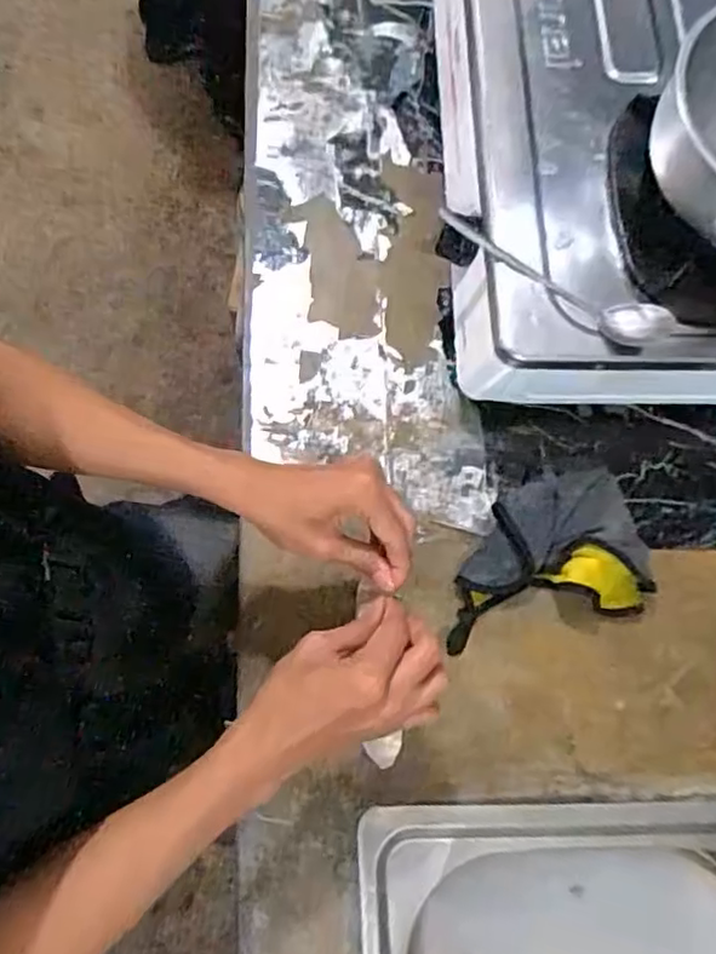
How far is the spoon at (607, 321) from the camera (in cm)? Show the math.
Edge pixels: (439, 216), (677, 324)
Real size across the line of sight ≈ 20.3 cm
Size in the image = √((677 − 439)² + (324 − 216)²) = 261 px
Focal length ≈ 700 px
Distance from the camera = focal length × real size ÷ size in the image = 700 × 20.3 ÷ 261 = 54.4 cm
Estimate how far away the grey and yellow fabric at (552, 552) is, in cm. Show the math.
Edge pixels: (446, 636), (656, 587)
Real size across the line of sight ≈ 18.2 cm
Size in the image = √((656 − 446)² + (636 − 587)²) = 216 px
Distance from the camera = focal length × real size ÷ size in the image = 700 × 18.2 ÷ 216 = 59.0 cm
